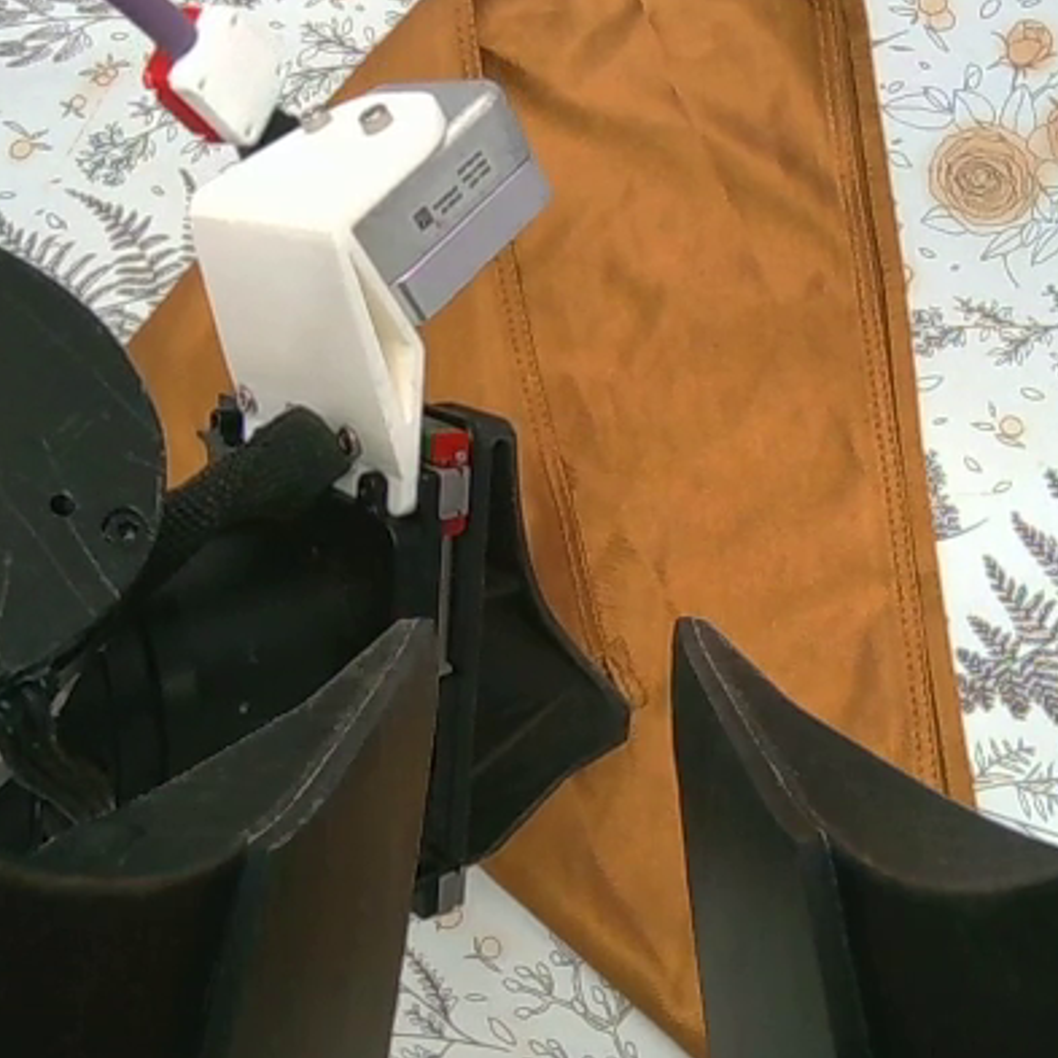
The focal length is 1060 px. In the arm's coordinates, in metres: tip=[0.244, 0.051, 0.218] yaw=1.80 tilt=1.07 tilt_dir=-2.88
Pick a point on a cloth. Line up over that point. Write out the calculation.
Cloth: at (687, 337)
Spot straight below the gripper: (582, 681)
Offset right in the image ≈ 0.033 m
Offset up in the image ≈ 0.123 m
Image right, in the arm's axes = (cos(yaw), sin(yaw)) = (cos(1.80), sin(1.80)) = (-0.227, 0.974)
Image up, in the arm's axes = (-sin(yaw), cos(yaw)) = (-0.974, -0.227)
Move = offset right × image right + offset up × image up = 0.033 × (-0.227, 0.974) + 0.123 × (-0.974, -0.227) = (-0.127, 0.004) m
New position = tip + move = (0.244, 0.051) + (-0.127, 0.004) = (0.117, 0.055) m
Length of the move = √((-0.127)² + 0.004²) = 0.127 m
Lined up already (within 0.02 m)? 0.127 ≥ 0.02, so no
